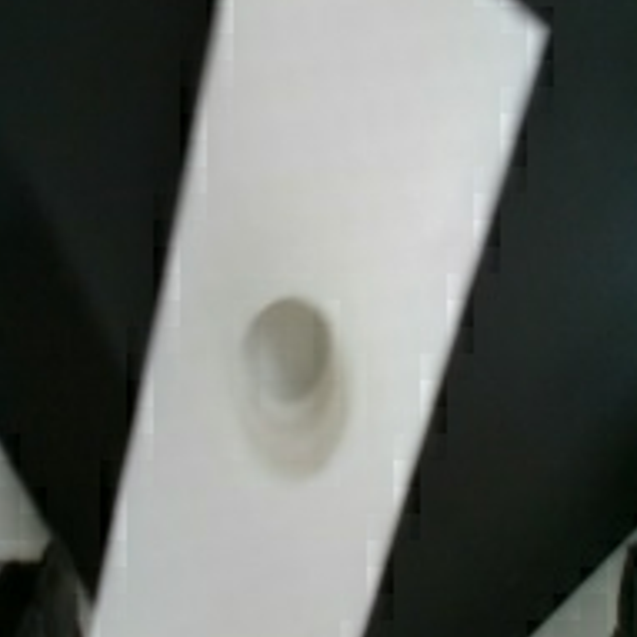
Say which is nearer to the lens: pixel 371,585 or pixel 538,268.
pixel 371,585
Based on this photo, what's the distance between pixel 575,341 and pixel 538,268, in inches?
0.7 inches
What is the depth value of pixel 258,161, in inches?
4.1 inches
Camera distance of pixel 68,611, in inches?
3.0 inches
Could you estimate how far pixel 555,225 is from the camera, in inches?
5.7 inches
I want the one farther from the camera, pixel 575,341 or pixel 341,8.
pixel 575,341
